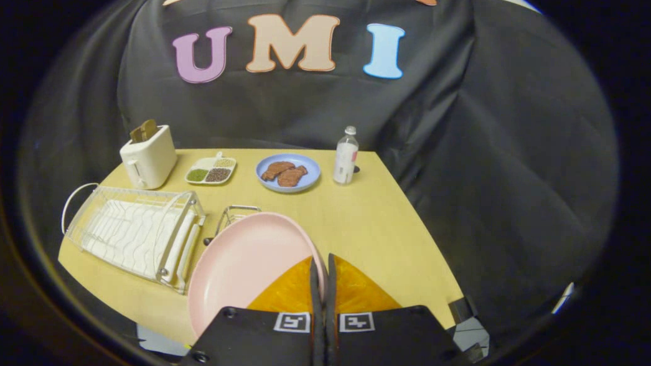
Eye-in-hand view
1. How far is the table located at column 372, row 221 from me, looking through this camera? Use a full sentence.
The depth at the table located at column 372, row 221 is 21.3 in.
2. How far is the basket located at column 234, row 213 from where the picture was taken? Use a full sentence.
The z-distance from the camera to the basket located at column 234, row 213 is 20.1 in.
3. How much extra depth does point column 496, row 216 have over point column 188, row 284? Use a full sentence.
The depth of point column 496, row 216 exceeds that of point column 188, row 284 by 11.9 in.
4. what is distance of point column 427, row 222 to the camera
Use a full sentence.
As far as I can tell, point column 427, row 222 is 41.1 in from the camera.
